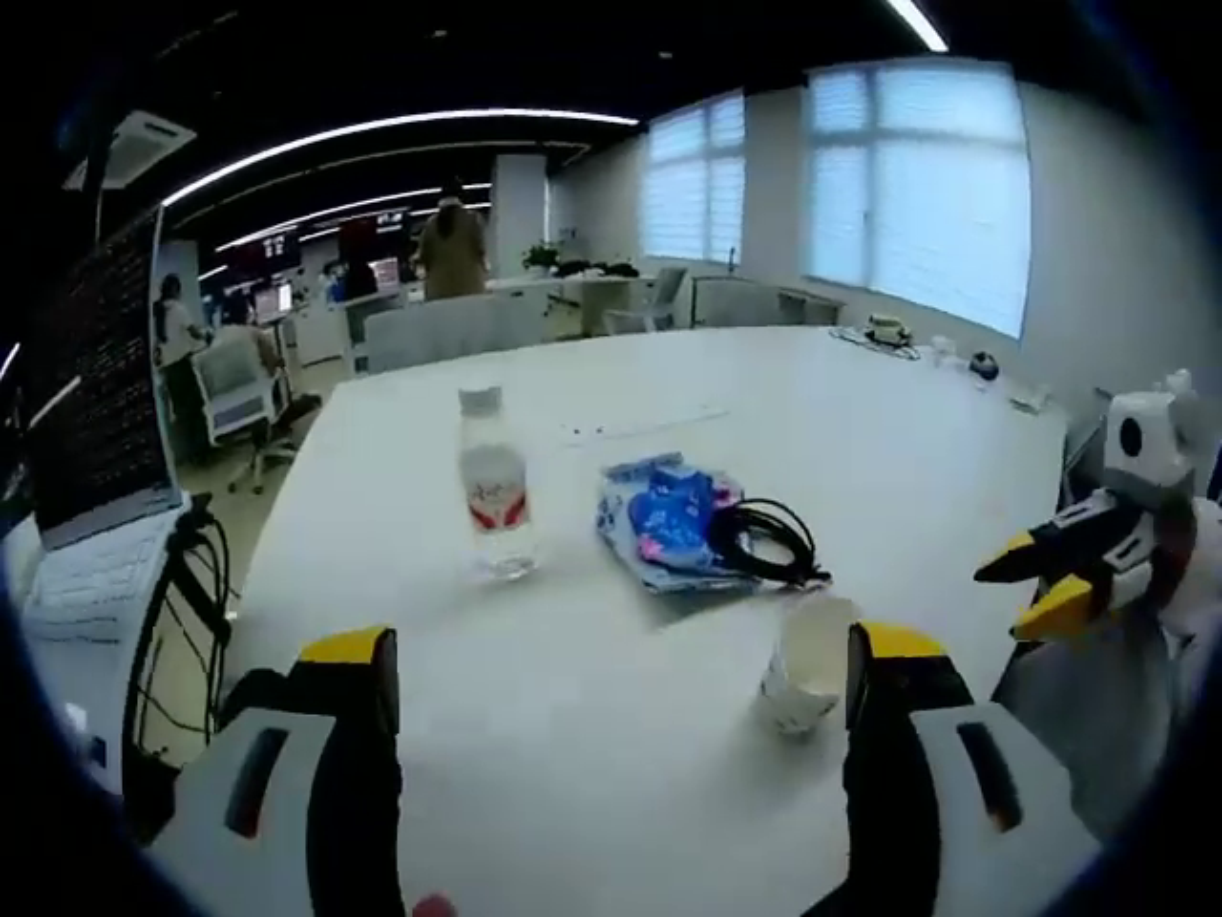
**The white paper cup at (808, 667) is how far from the bottle at (489, 463) in cm?**
Approximately 25.0 centimeters

**Need to know the nearer one: the white paper cup at (808, 667) or the bottle at (489, 463).**
The white paper cup

**I need the width of the bottle at (489, 463). Measure in cm.**
Approximately 4.7 centimeters

